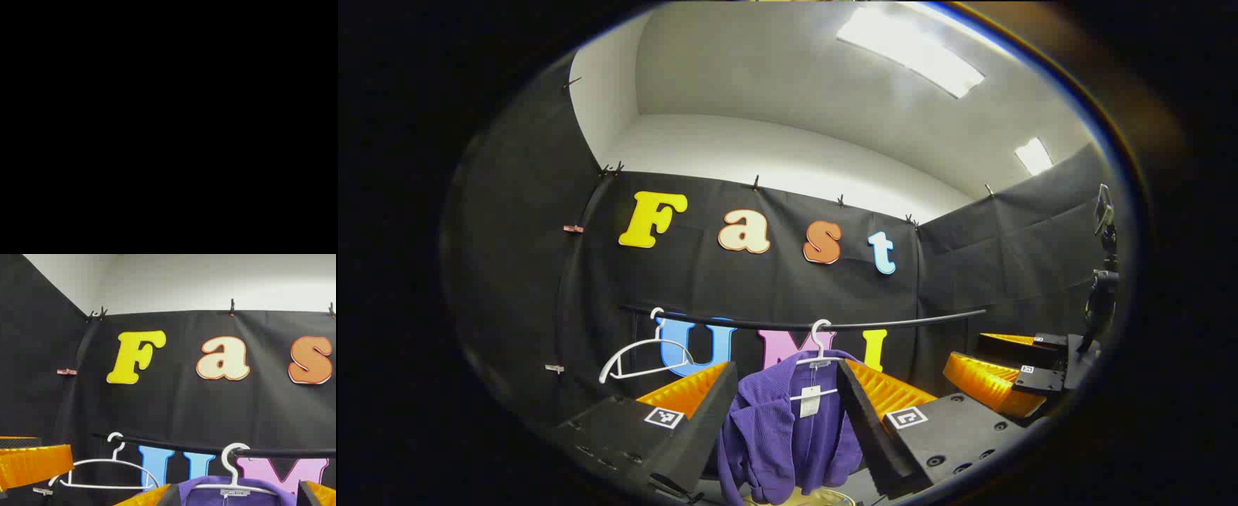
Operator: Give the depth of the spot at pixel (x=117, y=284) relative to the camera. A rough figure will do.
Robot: 83 inches
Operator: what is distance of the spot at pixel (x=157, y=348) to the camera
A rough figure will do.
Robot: 46 inches
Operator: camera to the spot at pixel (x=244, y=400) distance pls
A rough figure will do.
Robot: 36 inches
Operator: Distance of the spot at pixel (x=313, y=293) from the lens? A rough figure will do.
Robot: 55 inches
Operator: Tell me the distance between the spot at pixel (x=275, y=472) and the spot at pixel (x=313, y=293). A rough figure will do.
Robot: 55 inches
